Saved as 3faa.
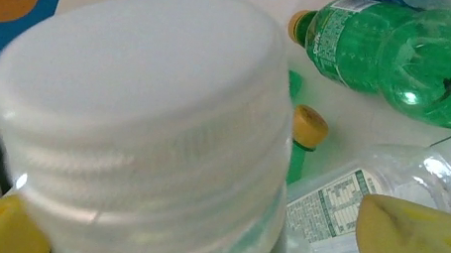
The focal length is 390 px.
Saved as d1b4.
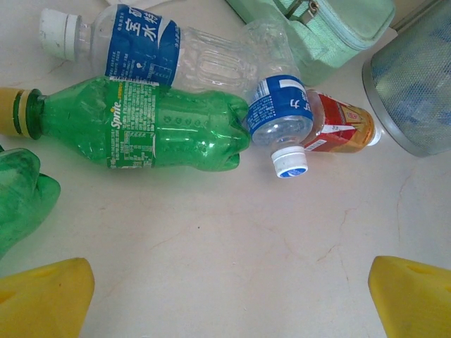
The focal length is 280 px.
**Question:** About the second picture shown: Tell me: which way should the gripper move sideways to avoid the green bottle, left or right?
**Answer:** Right

